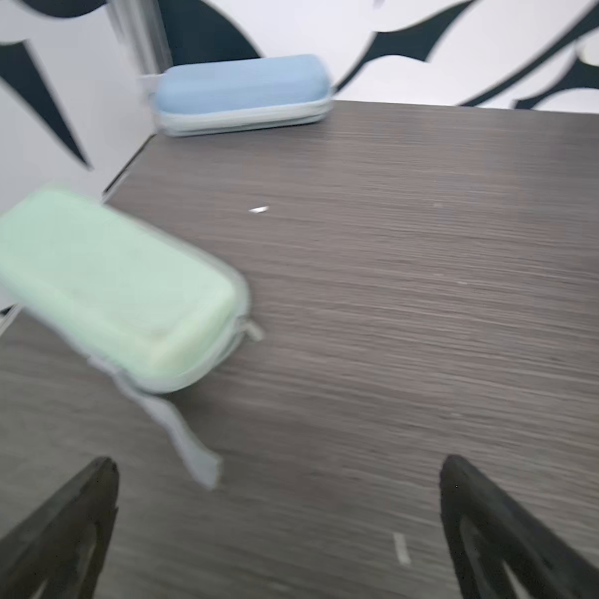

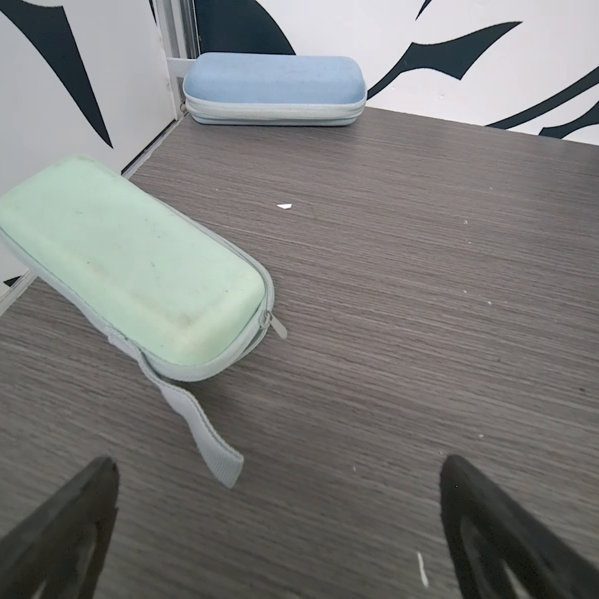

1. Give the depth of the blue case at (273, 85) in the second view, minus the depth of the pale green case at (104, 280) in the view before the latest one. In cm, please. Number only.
13.8
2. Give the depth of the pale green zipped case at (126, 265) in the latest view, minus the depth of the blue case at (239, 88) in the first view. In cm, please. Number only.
-15.2
